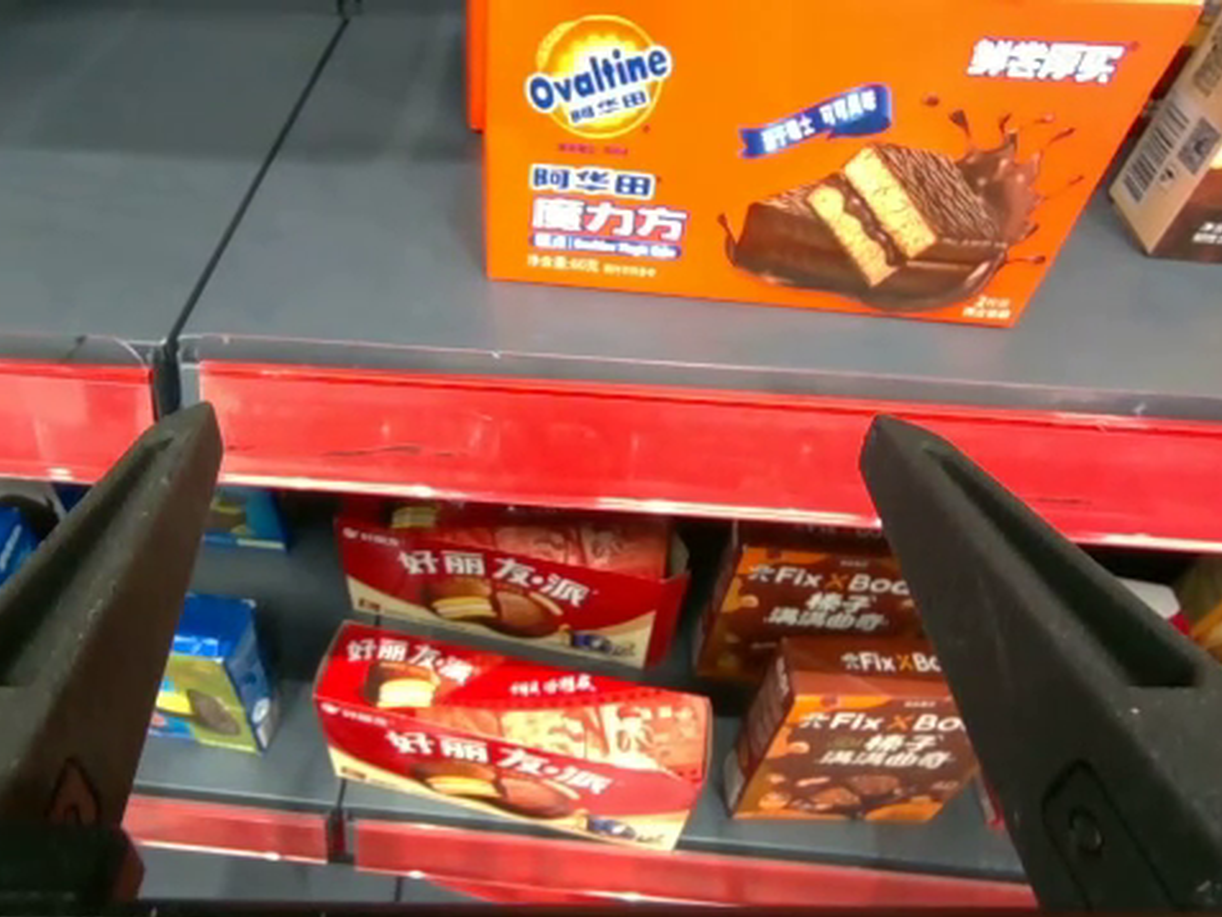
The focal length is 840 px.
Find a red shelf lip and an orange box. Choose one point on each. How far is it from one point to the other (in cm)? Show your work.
Red shelf lip: pixel (1138, 482), depth ≈ 24.6 cm
Orange box: pixel (836, 154), depth ≈ 23.1 cm
Difference in the image plane ≈ 13.3 cm
Depth difference = 24.6 - 23.1 = 1.5 cm
Total distance = √(difference in the image plane² + depth difference²) = √(13.3² + 1.5²) = 13.4 cm
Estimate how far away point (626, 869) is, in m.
0.544
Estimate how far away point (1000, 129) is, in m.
0.217
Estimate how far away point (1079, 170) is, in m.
0.221
